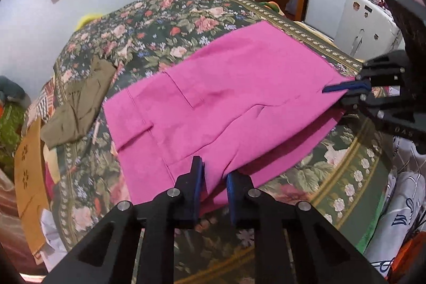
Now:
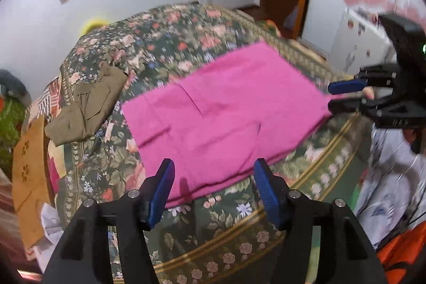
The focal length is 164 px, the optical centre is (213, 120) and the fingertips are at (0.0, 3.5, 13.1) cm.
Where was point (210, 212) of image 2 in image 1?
[203, 238]
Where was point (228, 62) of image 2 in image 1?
[226, 44]
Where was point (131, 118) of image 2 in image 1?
[110, 116]
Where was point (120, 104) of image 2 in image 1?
[106, 100]
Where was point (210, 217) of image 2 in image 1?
[204, 244]
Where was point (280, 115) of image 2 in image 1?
[287, 100]
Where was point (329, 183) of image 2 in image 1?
[354, 196]
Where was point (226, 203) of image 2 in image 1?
[223, 227]
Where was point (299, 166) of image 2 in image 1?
[318, 175]
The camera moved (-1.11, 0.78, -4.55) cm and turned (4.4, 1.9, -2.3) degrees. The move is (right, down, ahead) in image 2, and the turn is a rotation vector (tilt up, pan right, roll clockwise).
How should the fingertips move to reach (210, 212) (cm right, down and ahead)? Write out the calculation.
In image 1: (203, 238)
Lens distortion: too large to triangulate
Depth ≈ 13.8 cm
Right of the camera ≈ -0.3 cm
Down from the camera ≈ 8.7 cm
Offset = (right, down, depth) - fingertips = (-0.3, 8.7, 13.8) - (0.0, 3.5, 13.1) = (-0.3, 5.2, 0.7) cm
Would the fingertips close on that exact spot? no
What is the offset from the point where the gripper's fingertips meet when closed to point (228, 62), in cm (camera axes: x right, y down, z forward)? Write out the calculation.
In image 1: (226, 44)
Lens distortion: small
Without the rotation = (226, 44) rotated by (-4.4, -1.9, 2.3) degrees = (223, 59)
Shift in x = 223 - 228 = -5 px, too small to triangulate
Depth ≈ 31.9 cm
Right of the camera ≈ 2.9 cm
Down from the camera ≈ -11.8 cm
Offset = (right, down, depth) - fingertips = (2.9, -11.8, 31.9) - (0.0, 3.5, 13.1) = (2.9, -15.3, 18.8) cm
Would the fingertips close on that exact spot? no
